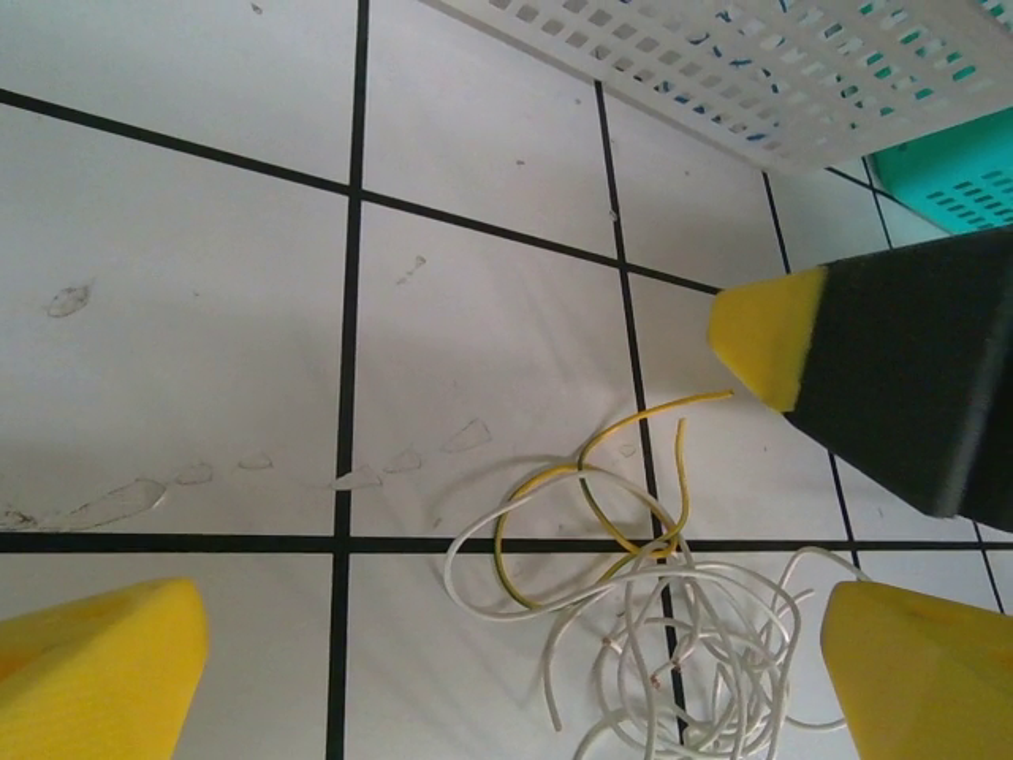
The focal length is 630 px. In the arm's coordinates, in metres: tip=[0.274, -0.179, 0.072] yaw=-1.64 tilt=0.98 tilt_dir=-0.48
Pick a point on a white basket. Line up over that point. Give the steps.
White basket: pixel (796, 86)
Going straight down, the gripper lands at: (368, 626)
Offset right in the picture ≈ 0.128 m
Offset up in the picture ≈ 0.188 m
Picture right, in the arm's axes = (cos(yaw), sin(yaw)) = (cos(-1.64), sin(-1.64)) = (-0.069, -0.998)
Picture up, in the arm's axes = (-sin(yaw), cos(yaw)) = (0.998, -0.069)
Move = offset right × picture right + offset up × picture up = 0.128 × (-0.069, -0.998) + 0.188 × (0.998, -0.069) = (0.179, -0.141) m
Goal = tip + move = (0.274, -0.179) + (0.179, -0.141) = (0.453, -0.320) m
Distance to move = √(0.179² + (-0.141)²) = 0.228 m
Lined up to begin with (within 0.02 m)? 0.228 ≥ 0.02, so no
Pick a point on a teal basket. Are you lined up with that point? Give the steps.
Teal basket: pixel (952, 174)
Going straight down, the gripper lands at: (368, 626)
Offset right in the picture ≈ 0.286 m
Offset up in the picture ≈ 0.227 m
Picture right, in the arm's axes = (cos(yaw), sin(yaw)) = (cos(-1.64), sin(-1.64)) = (-0.069, -0.998)
Picture up, in the arm's axes = (-sin(yaw), cos(yaw)) = (0.998, -0.069)
Move = offset right × picture right + offset up × picture up = 0.286 × (-0.069, -0.998) + 0.227 × (0.998, -0.069) = (0.207, -0.301) m
Goal = tip + move = (0.274, -0.179) + (0.207, -0.301) = (0.481, -0.480) m
Distance to move = √(0.207² + (-0.301)²) = 0.365 m
Lined up (within 0.02 m)? 0.365 ≥ 0.02, so no
